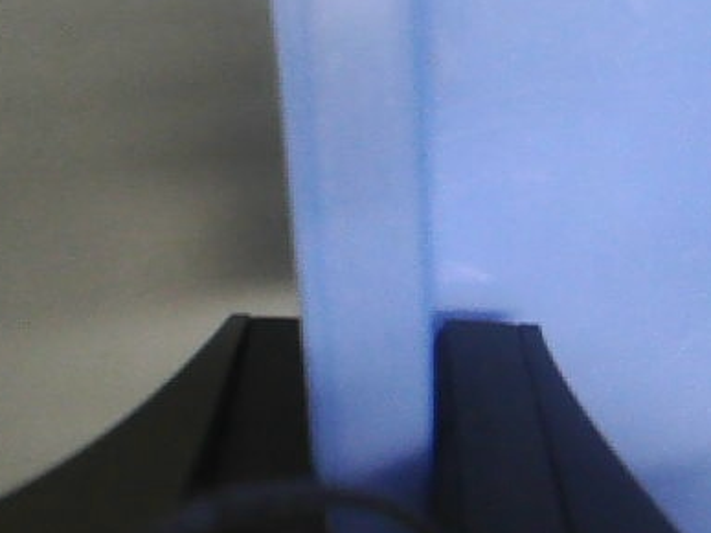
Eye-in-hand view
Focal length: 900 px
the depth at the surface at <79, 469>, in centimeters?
About 7.8 cm.

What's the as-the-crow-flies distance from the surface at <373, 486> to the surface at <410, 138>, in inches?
About 1.4 in.

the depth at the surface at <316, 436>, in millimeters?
About 89 mm.

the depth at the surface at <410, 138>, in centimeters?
About 7.9 cm.

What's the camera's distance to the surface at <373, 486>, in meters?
About 0.092 m.

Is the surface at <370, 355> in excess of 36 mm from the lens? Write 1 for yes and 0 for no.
1

